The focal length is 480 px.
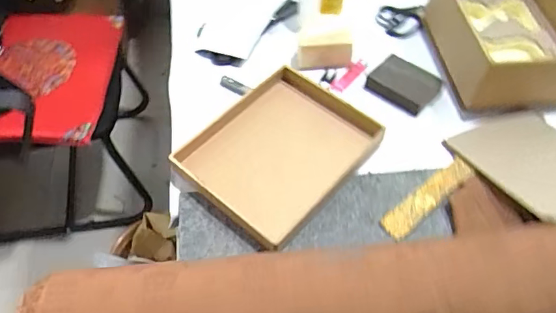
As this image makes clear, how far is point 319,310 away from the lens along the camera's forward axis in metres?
0.42

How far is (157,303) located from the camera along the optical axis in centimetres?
41.9

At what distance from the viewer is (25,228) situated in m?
1.37

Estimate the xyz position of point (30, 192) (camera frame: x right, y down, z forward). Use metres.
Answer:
(-0.669, 0.098, 1.316)

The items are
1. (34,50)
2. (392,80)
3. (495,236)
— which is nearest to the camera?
(495,236)

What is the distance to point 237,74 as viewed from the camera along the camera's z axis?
2.498 feet

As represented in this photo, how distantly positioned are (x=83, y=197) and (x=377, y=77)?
960 millimetres

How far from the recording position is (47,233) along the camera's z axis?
1385 mm

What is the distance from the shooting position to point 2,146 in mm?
1062

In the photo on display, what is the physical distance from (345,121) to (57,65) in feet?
2.80

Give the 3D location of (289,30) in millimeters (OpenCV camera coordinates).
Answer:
(19, -207, 796)

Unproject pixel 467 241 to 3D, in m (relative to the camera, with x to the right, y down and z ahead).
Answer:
(0.183, 0.082, 0.466)

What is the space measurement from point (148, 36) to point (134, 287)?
4.742 feet

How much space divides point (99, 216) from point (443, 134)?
1.05 meters

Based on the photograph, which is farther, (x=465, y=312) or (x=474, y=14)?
(x=474, y=14)

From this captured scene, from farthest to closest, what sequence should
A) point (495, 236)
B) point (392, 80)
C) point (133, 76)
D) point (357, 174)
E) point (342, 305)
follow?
point (133, 76)
point (392, 80)
point (357, 174)
point (495, 236)
point (342, 305)

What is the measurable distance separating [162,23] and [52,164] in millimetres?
704

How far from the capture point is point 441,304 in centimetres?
43.0

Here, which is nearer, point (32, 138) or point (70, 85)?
point (32, 138)

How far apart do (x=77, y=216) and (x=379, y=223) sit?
1054mm

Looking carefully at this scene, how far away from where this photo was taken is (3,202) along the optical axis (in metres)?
1.31

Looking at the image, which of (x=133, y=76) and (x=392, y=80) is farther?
(x=133, y=76)

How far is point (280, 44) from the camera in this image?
779 mm
